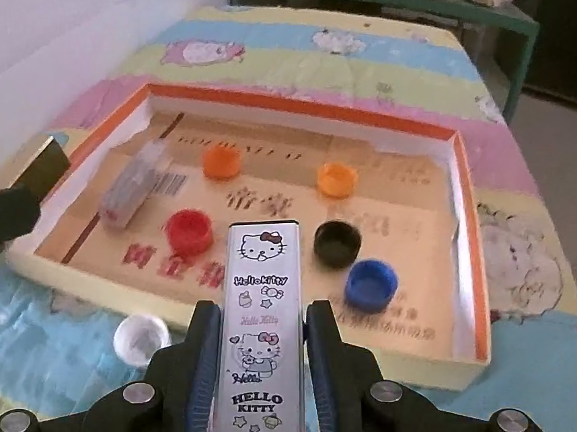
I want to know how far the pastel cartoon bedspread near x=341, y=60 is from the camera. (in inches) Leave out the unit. 20.7
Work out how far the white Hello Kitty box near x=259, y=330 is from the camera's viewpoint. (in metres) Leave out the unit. 0.116
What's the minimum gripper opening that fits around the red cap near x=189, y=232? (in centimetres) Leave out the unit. 3.0
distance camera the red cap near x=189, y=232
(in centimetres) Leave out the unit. 27.0
